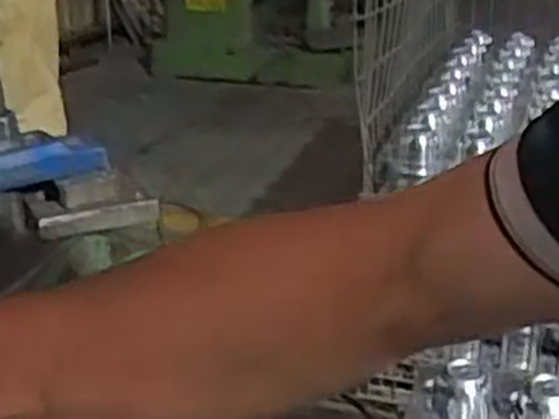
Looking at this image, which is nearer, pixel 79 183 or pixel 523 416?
pixel 79 183

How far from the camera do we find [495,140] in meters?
1.496

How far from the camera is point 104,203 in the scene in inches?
28.84

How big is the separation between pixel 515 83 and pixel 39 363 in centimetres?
159.9

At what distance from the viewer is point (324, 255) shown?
1.274 feet

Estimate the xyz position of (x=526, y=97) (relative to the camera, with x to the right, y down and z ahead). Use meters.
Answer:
(0.485, -0.221, 1.707)

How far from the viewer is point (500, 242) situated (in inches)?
13.45

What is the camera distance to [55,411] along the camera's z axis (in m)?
0.326

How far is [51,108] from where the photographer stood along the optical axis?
8.577 ft

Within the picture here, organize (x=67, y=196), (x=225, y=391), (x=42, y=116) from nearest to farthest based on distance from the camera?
(x=225, y=391) → (x=67, y=196) → (x=42, y=116)

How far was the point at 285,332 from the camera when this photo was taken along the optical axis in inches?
14.87

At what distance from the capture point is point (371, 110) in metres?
1.578

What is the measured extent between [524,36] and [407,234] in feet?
5.822

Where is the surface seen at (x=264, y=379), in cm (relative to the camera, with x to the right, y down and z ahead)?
(-0.6, 7.2, 37.6)

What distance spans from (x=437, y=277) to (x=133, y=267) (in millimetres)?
126

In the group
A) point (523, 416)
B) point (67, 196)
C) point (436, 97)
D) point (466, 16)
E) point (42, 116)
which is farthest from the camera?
point (42, 116)

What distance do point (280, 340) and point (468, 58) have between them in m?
1.652

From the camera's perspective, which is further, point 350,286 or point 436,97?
point 436,97

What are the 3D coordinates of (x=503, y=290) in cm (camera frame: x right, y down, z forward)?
(9.0, 3.3, 35.2)

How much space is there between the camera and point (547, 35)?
2.040 meters

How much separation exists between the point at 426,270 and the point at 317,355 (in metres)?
0.061

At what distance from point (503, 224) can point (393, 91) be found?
1356 millimetres

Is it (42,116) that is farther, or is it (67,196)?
(42,116)
